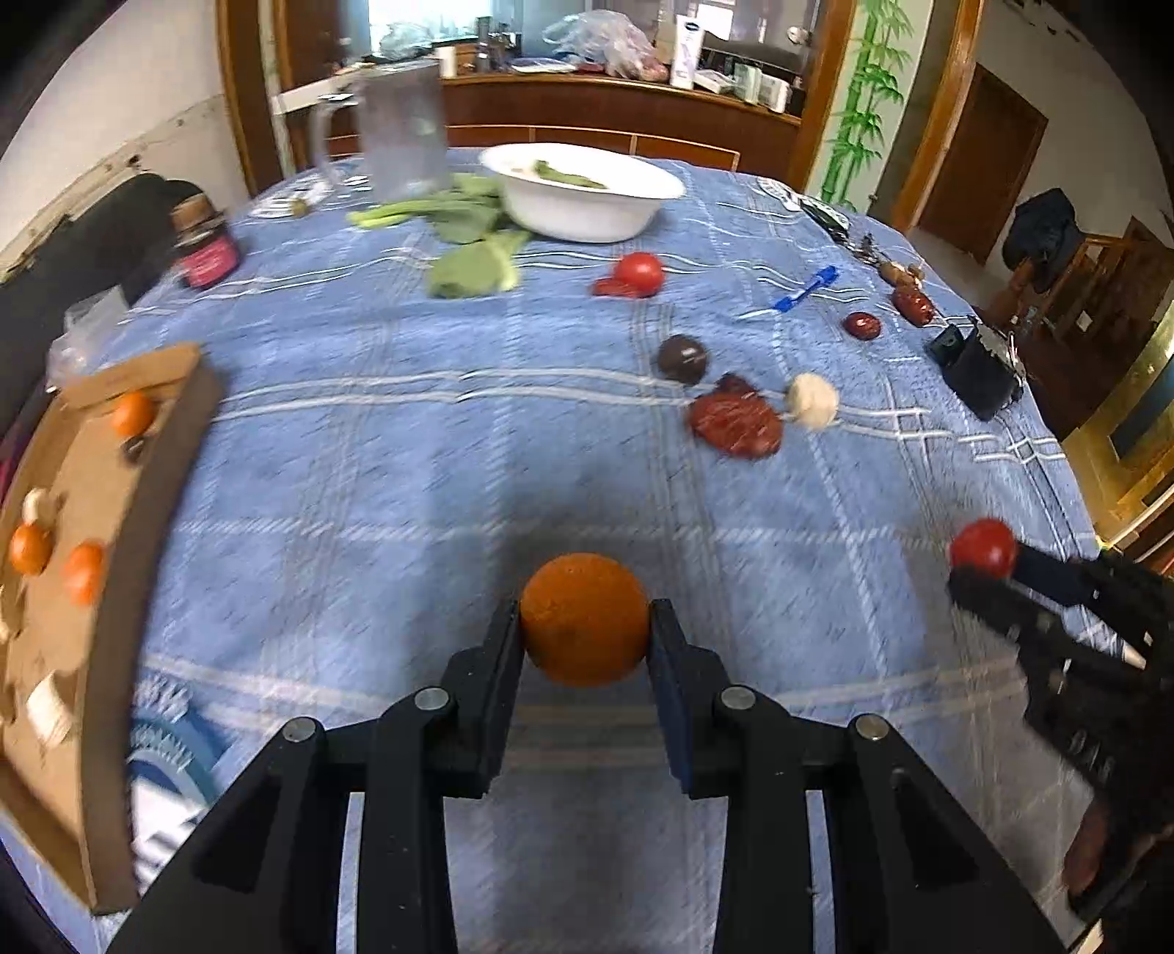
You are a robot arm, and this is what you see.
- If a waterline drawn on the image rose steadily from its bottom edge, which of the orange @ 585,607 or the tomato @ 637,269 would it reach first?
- The orange
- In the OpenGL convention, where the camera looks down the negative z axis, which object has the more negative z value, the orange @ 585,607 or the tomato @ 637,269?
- The tomato
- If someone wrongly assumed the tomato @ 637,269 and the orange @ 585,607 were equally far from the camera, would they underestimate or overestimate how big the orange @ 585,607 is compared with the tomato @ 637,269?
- Overestimate
